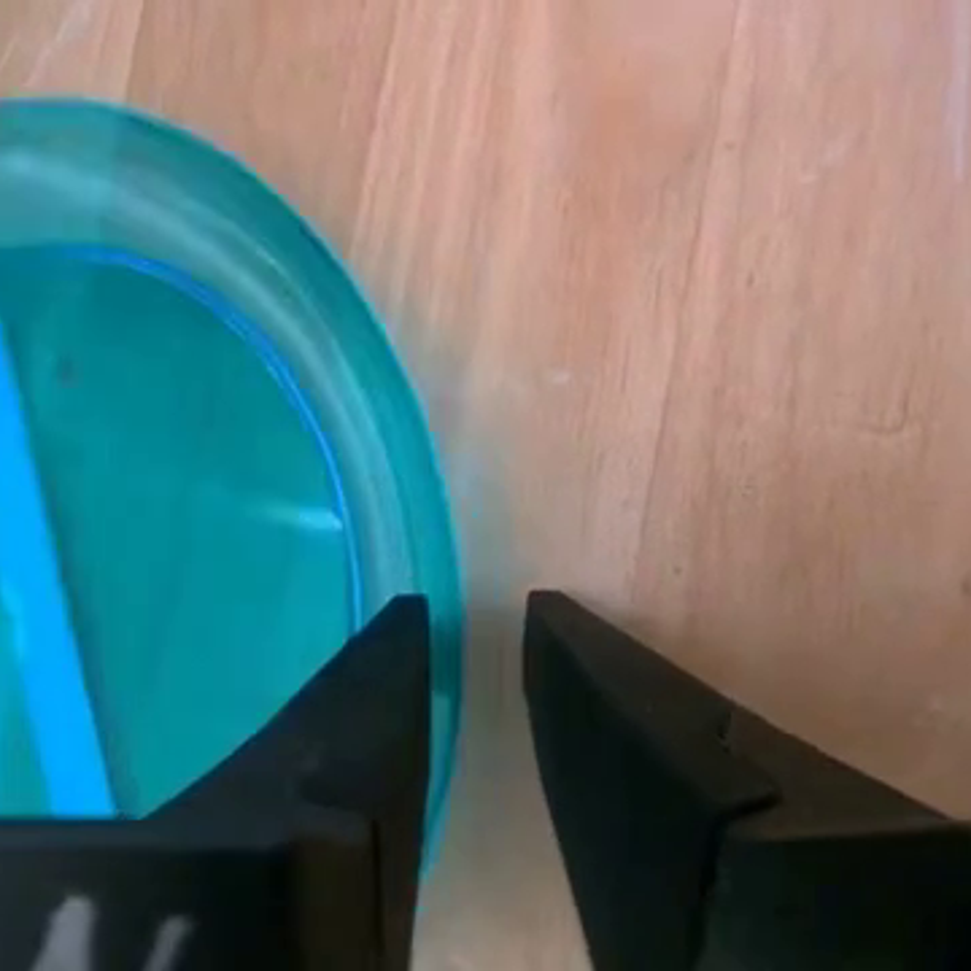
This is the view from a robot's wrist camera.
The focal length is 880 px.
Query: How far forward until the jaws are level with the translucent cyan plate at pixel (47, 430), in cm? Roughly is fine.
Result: Roughly 3 centimeters.
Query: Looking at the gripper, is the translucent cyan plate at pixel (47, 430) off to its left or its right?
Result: Left for the translucent cyan plate at pixel (47, 430).
